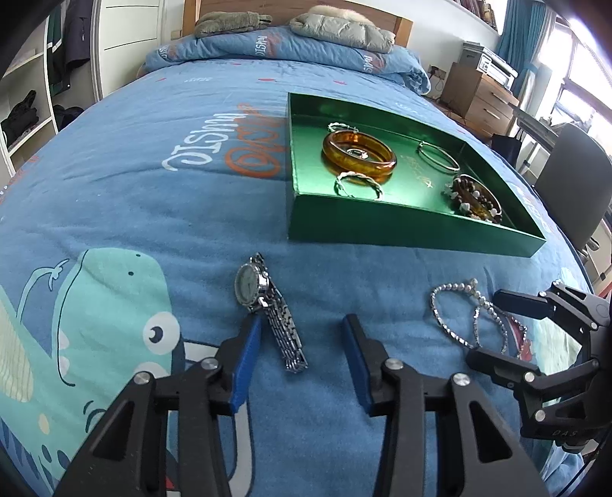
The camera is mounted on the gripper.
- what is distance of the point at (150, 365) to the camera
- around 0.091 m
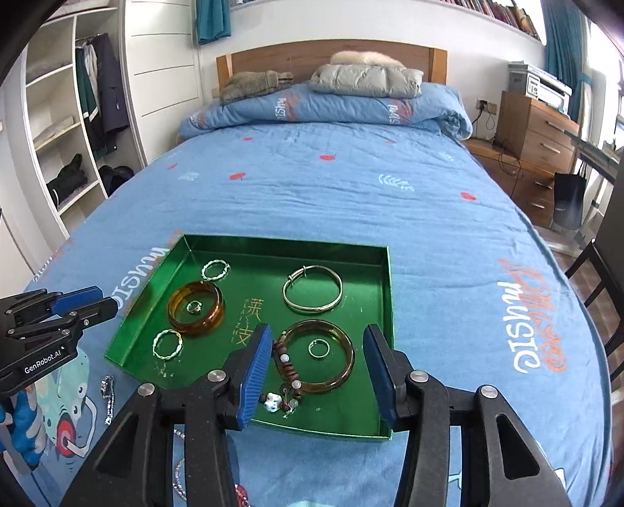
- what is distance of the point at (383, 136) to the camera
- around 0.868 m
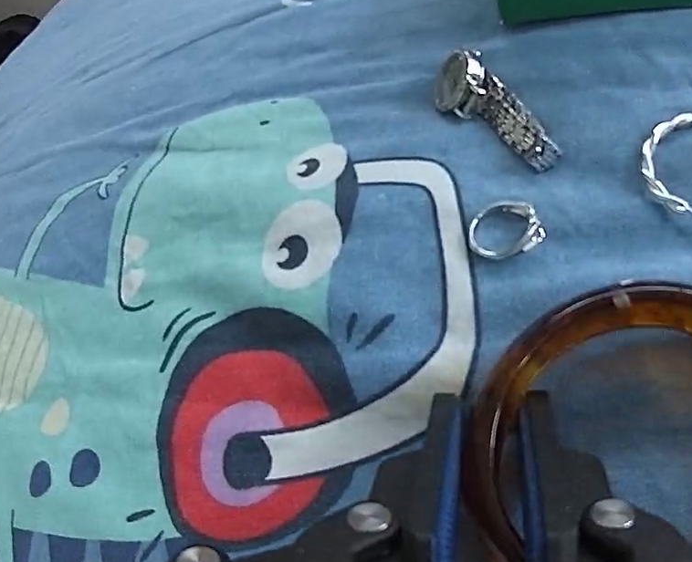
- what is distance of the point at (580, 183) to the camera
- around 0.149 m
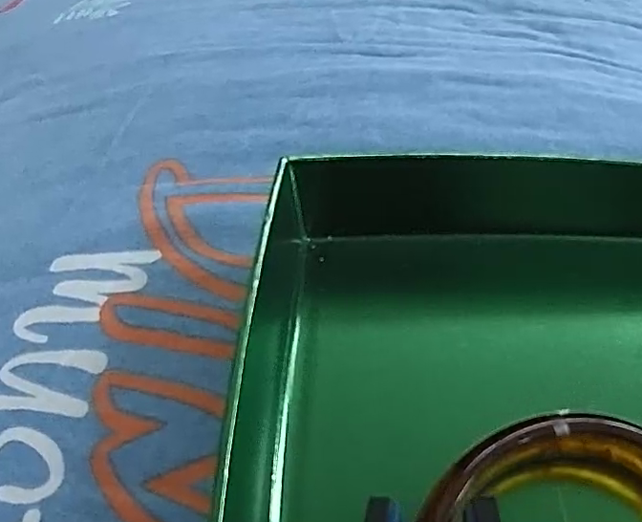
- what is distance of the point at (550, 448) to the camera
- around 0.117 m
